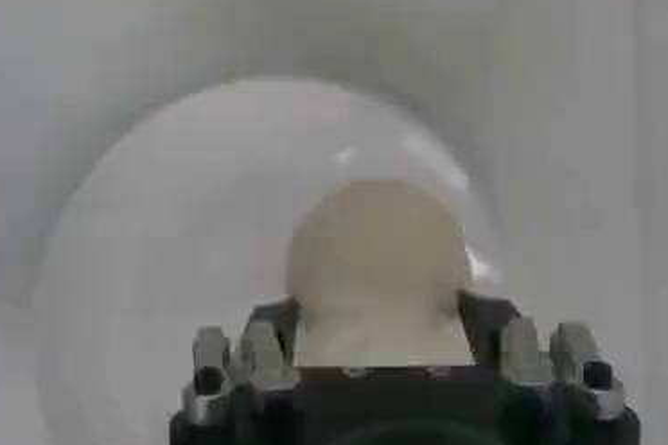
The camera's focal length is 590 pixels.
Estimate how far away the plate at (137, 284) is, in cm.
36.3
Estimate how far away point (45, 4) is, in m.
0.344
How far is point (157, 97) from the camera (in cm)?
36.0
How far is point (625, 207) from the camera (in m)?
0.472
